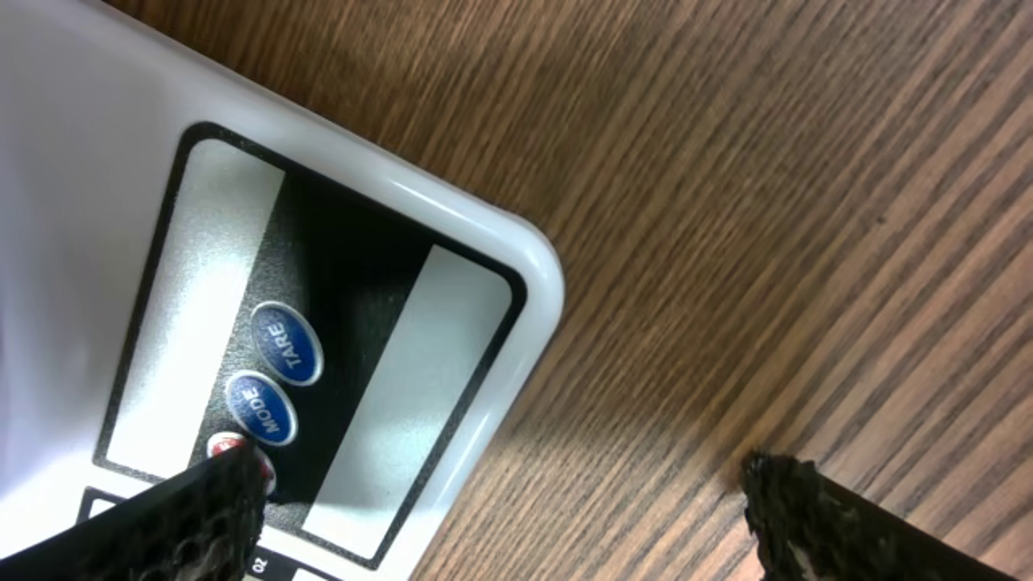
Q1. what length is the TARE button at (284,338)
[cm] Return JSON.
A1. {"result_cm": 1.5}

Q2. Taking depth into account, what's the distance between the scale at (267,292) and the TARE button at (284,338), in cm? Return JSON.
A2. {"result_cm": 0.8}

